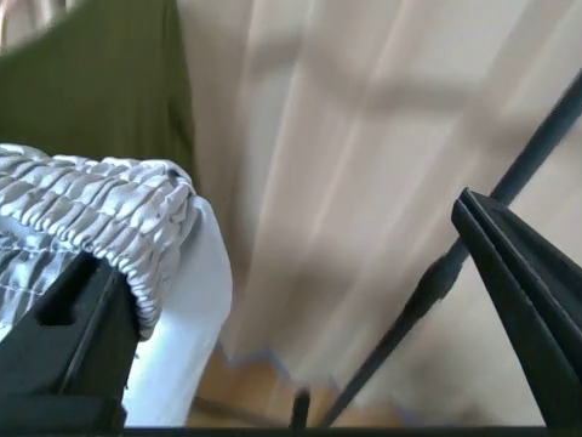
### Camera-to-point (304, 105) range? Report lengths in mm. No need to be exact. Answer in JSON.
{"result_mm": 650}

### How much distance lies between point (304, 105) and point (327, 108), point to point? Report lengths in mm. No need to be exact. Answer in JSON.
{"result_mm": 38}

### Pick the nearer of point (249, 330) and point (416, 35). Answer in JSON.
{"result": "point (416, 35)"}

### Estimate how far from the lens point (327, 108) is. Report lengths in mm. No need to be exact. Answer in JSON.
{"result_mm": 646}

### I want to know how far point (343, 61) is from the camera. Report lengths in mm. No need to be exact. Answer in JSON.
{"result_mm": 590}

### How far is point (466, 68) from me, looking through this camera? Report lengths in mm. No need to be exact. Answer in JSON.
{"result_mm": 561}

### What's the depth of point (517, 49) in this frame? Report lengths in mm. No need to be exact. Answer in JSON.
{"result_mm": 533}

